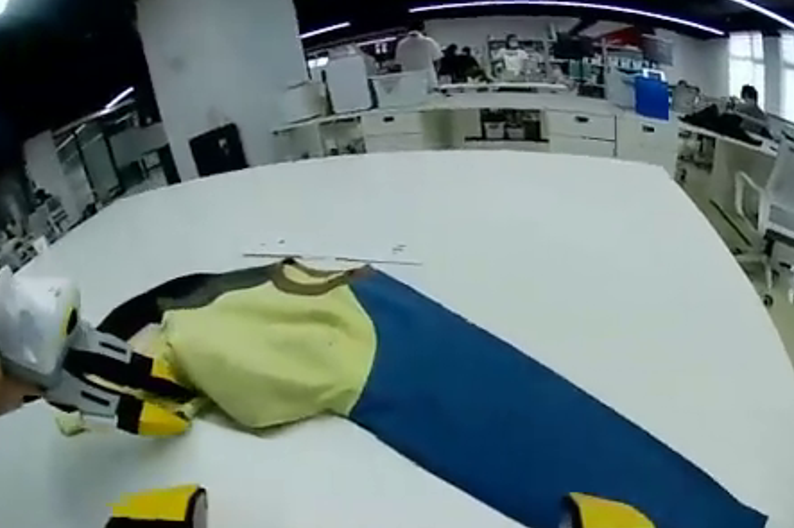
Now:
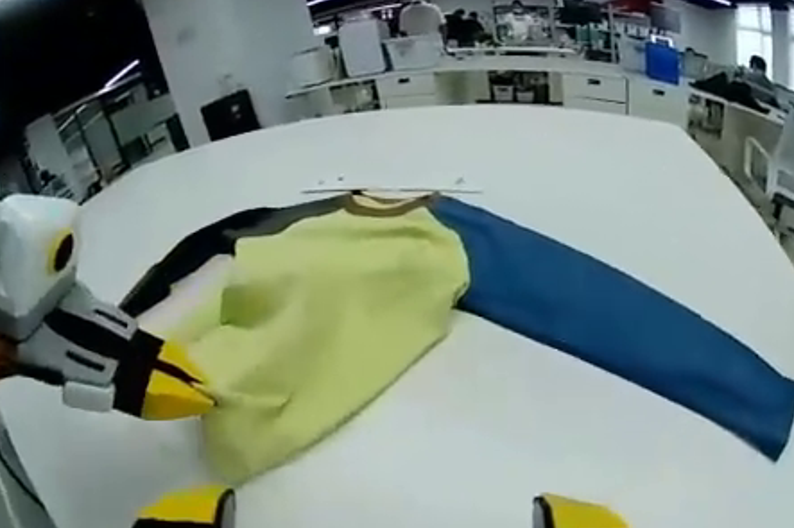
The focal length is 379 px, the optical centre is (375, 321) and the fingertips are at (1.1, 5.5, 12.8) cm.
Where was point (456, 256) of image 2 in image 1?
[364, 349]
